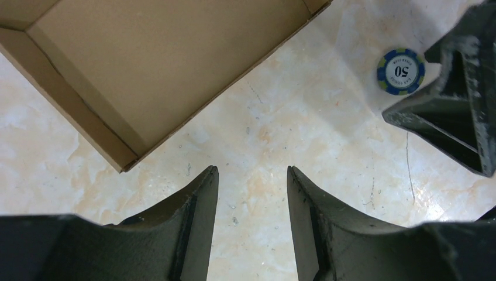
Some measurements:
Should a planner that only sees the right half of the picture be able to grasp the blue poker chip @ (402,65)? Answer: yes
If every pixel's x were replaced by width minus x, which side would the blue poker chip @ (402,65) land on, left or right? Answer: left
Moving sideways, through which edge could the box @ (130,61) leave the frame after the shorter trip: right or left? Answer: left
